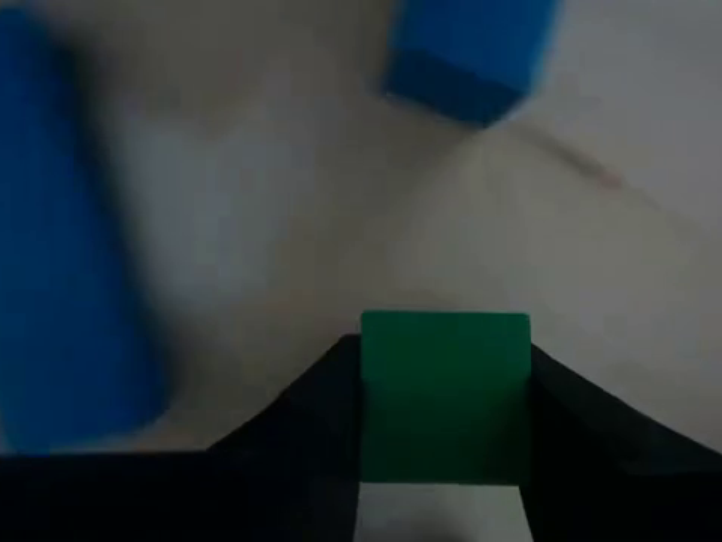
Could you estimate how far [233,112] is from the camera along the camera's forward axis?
4.56 inches

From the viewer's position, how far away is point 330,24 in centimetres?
11.6

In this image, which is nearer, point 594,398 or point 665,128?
point 594,398

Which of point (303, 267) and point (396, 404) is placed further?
point (303, 267)

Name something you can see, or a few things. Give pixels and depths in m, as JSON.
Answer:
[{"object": "green block", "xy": [445, 395], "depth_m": 0.084}]

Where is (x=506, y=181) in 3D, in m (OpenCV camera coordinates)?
(0.036, -0.022, 0.119)

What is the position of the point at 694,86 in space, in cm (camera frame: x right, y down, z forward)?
(8.6, -4.8, 12.0)

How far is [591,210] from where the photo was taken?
0.120m

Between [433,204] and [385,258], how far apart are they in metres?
0.018

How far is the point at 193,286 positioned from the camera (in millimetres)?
116

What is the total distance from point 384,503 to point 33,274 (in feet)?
0.304

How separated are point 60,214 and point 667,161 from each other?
141mm

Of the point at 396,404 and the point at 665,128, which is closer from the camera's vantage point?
the point at 396,404

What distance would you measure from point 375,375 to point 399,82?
0.217 feet

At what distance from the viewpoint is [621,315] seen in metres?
0.121

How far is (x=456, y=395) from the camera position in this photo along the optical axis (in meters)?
0.084

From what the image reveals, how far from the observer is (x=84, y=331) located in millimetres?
102

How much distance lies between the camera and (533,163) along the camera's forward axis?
0.119 metres
